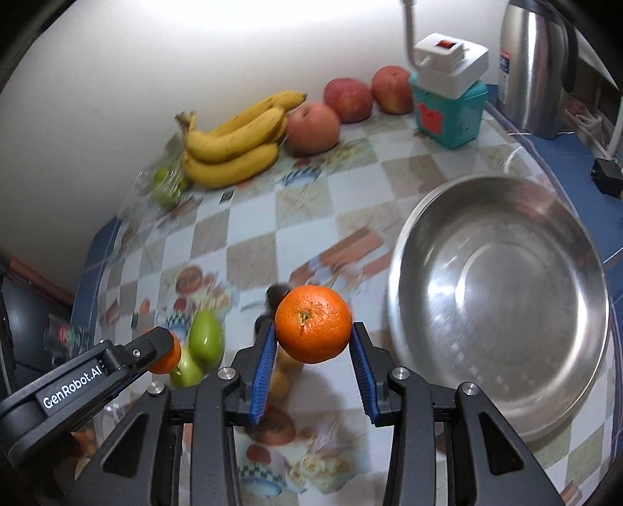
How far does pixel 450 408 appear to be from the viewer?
2.47 inches

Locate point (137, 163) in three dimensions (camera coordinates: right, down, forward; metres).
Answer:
(-0.395, -0.238, 0.402)

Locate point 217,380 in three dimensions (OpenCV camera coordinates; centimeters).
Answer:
(-3.3, 4.0, 7.3)

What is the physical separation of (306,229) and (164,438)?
0.22 metres

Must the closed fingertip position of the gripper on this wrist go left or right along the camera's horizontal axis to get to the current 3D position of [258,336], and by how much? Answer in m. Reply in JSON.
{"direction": "left", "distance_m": 0.025}

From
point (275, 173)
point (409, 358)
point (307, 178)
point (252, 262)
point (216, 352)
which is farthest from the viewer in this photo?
point (275, 173)

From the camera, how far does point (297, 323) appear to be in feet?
0.35

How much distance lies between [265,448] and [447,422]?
6.88 inches

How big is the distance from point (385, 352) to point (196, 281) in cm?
25.5

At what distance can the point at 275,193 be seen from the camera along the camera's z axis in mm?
287

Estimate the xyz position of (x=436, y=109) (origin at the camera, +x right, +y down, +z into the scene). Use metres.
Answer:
(0.144, -0.181, 0.201)

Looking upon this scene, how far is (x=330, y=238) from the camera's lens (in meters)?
0.24

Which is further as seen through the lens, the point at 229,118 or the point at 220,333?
the point at 229,118

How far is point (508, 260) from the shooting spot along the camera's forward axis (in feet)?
0.54

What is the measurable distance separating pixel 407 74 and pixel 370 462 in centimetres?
45.3

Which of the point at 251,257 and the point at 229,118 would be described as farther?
the point at 229,118

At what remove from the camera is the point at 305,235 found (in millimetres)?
247

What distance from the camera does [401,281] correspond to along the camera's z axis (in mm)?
168

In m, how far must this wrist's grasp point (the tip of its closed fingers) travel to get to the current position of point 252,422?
0.07

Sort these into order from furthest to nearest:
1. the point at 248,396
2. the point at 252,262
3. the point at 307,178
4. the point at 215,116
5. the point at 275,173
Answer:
the point at 215,116
the point at 275,173
the point at 307,178
the point at 252,262
the point at 248,396

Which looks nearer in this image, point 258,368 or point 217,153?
point 258,368

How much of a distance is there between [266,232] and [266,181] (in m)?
0.09

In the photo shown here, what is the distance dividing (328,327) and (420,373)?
3.31 inches

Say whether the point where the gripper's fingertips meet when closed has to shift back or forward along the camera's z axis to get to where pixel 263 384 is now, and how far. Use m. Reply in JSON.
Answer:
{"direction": "back", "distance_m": 0.047}

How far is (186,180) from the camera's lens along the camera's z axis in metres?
0.36

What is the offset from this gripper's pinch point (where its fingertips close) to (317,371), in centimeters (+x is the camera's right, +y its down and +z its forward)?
(0.5, 5.1, 5.9)

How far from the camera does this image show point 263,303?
232mm
